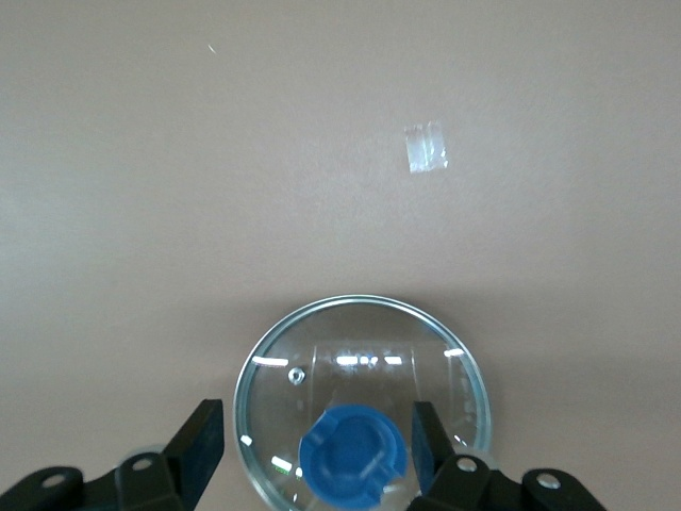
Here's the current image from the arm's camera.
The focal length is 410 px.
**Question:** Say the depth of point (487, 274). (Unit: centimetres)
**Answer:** 26.6 centimetres

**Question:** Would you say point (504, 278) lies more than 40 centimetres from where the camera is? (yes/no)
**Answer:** No

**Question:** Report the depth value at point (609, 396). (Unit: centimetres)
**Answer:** 26.3 centimetres

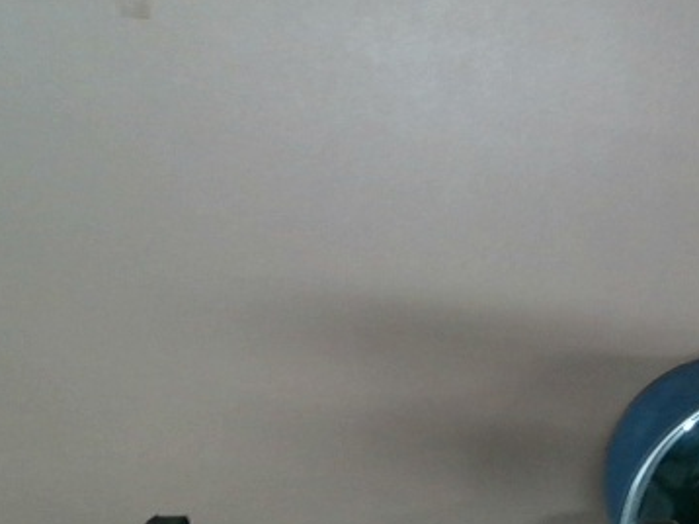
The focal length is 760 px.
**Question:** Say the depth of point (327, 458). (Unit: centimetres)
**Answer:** 48.5 centimetres

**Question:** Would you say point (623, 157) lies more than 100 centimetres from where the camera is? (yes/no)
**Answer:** No

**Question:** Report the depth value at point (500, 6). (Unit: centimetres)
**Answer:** 43.2 centimetres

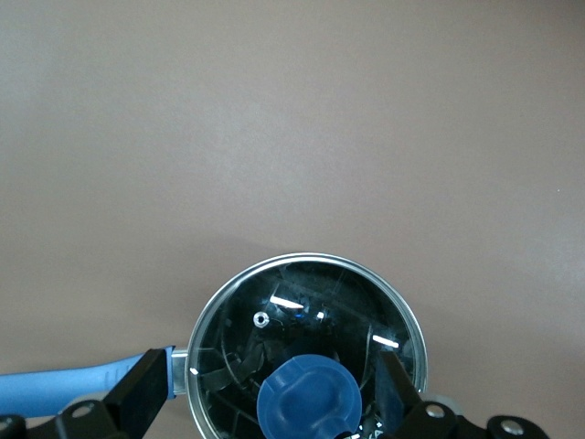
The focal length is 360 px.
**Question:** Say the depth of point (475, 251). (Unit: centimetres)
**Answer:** 34.1 centimetres

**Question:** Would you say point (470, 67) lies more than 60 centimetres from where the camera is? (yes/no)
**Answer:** No

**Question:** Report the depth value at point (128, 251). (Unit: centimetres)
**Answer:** 33.4 centimetres

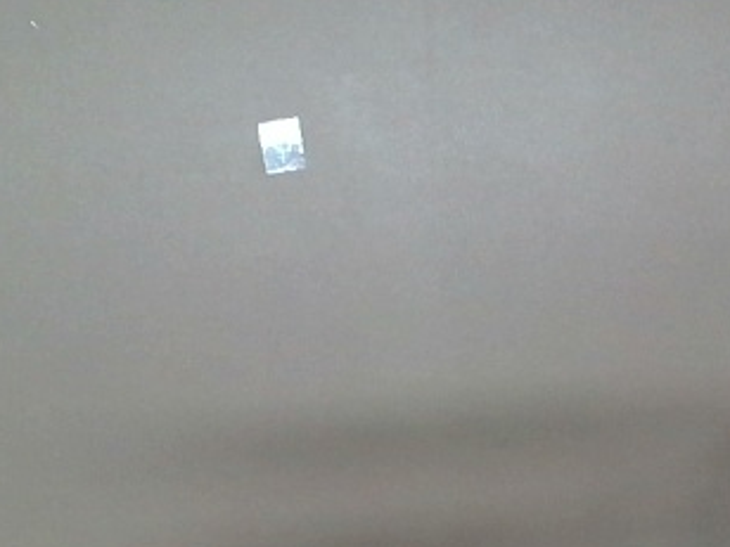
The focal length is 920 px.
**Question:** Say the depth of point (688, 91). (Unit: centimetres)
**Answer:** 54.4 centimetres

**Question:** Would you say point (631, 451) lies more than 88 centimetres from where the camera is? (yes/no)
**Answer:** No

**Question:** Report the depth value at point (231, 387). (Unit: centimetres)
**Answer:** 57.4 centimetres

